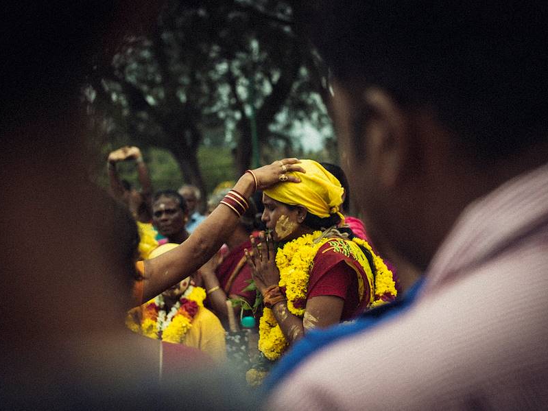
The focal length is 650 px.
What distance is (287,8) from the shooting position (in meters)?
10.9

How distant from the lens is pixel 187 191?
29.0 ft

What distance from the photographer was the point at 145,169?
7.84 m

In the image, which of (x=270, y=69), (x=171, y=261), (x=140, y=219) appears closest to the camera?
(x=171, y=261)

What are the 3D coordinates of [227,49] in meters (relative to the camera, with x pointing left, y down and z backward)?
(0.98, -3.27, -13.55)

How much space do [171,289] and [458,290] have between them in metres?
3.32

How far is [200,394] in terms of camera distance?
1.11 metres

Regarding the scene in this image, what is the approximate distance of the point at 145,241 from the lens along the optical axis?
10.9 ft

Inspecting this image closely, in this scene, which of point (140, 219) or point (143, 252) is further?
point (140, 219)

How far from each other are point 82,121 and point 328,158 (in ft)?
51.4

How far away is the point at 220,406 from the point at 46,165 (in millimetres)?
507

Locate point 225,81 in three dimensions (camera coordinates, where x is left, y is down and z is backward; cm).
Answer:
(122, -315, -1646)

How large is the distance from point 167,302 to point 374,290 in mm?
1504

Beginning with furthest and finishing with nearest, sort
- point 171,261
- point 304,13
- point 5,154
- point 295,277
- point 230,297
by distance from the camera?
point 230,297
point 295,277
point 171,261
point 304,13
point 5,154

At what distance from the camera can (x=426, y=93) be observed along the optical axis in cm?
96

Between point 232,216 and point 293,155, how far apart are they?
14.3 meters

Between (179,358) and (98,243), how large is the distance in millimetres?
267

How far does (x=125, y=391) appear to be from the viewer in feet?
3.48

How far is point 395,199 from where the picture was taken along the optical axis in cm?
103

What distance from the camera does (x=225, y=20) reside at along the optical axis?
1231 cm

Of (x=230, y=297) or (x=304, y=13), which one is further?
(x=230, y=297)

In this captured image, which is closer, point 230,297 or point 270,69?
point 230,297

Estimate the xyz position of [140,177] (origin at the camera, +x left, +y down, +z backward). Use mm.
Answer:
(1595, -335, -7710)
